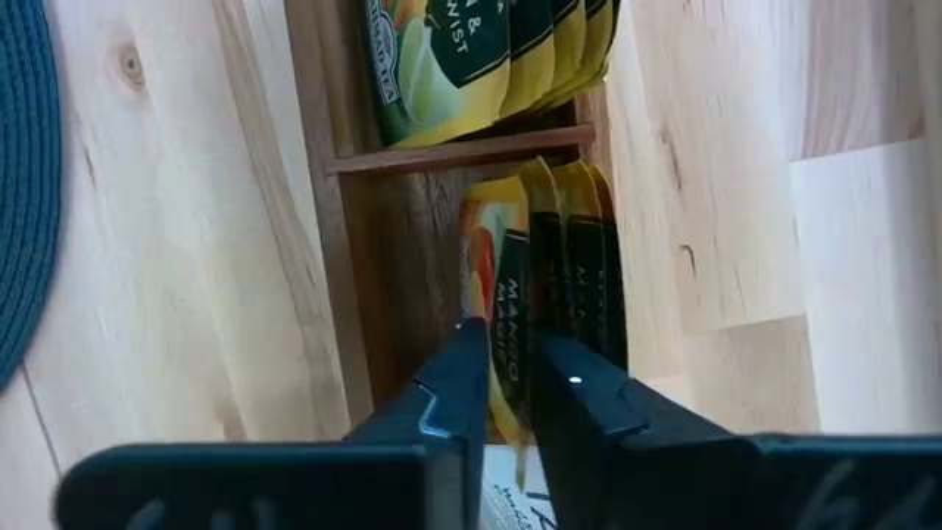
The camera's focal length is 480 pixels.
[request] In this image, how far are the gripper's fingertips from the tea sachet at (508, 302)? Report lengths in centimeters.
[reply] Approximately 1.4 centimeters.
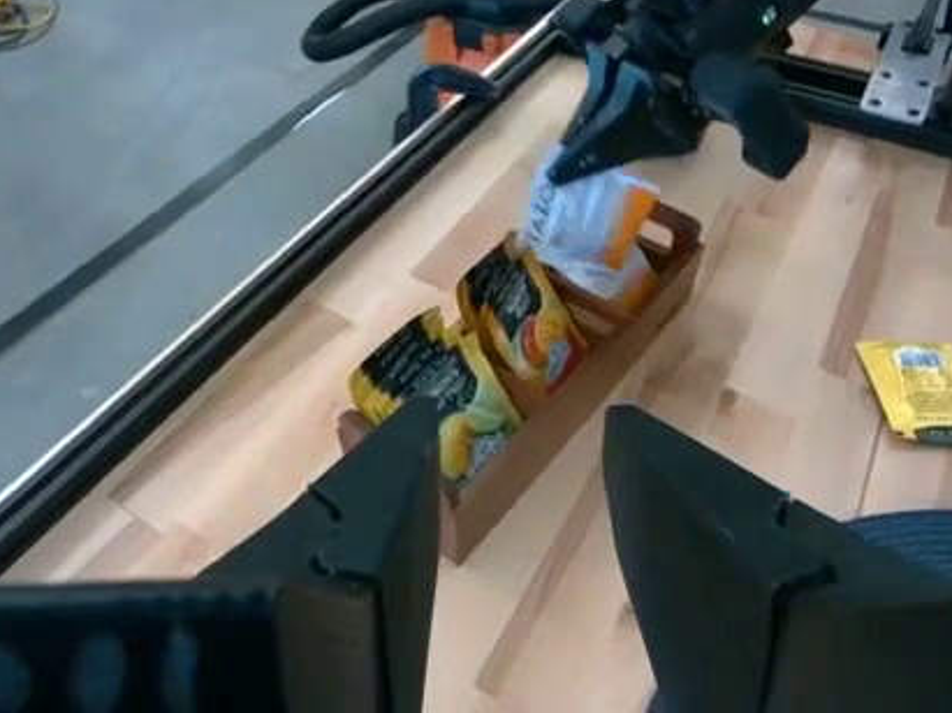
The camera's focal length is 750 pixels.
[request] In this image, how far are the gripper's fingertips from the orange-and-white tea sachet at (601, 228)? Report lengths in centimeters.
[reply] Approximately 34.2 centimeters.
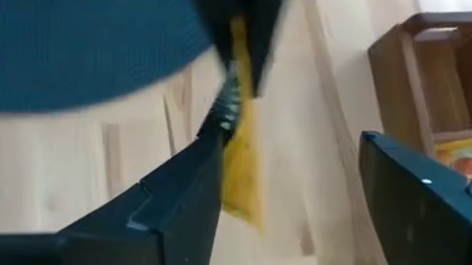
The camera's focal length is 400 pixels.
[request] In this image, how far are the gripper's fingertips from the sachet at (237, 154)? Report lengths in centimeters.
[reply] Approximately 1.8 centimeters.
